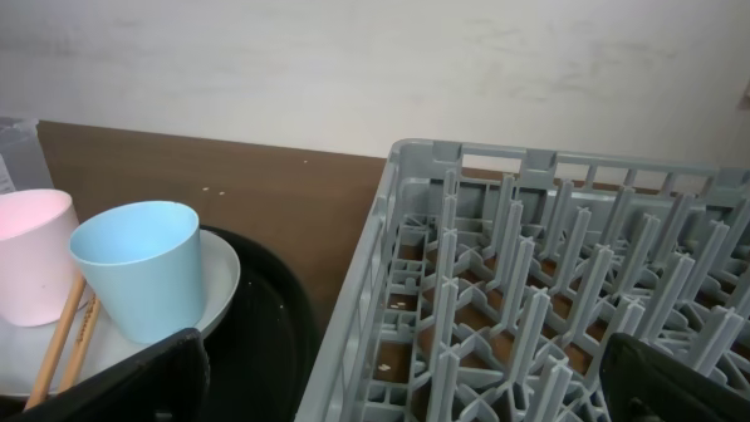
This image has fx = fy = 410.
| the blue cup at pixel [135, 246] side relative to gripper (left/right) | Left |
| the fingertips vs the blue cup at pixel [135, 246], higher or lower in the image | Lower |
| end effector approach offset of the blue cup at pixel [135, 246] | 7.5 inches |
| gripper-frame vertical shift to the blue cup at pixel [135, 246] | 3.4 inches down |
